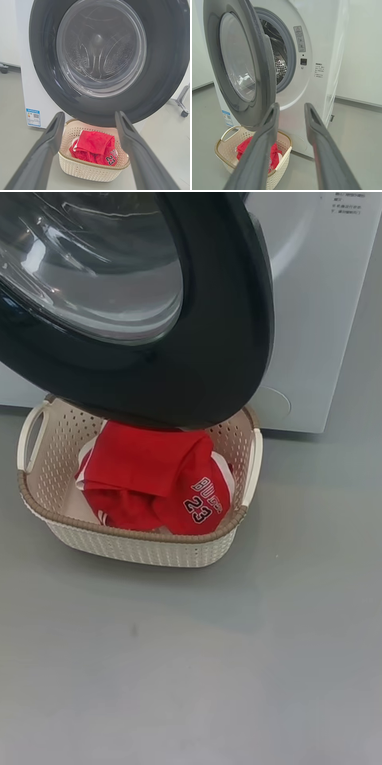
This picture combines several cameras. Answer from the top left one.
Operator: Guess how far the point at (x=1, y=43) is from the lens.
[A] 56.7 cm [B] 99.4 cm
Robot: [B]
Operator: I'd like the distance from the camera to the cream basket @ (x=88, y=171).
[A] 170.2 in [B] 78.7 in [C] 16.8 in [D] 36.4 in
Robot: [C]
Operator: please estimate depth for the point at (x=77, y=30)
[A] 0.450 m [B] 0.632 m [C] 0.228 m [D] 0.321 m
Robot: [A]
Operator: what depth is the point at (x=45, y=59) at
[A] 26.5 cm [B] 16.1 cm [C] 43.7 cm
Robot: [C]
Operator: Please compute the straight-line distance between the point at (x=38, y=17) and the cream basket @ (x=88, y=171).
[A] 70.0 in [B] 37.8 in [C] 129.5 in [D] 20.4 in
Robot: [D]
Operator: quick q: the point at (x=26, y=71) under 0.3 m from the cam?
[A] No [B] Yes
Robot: [A]
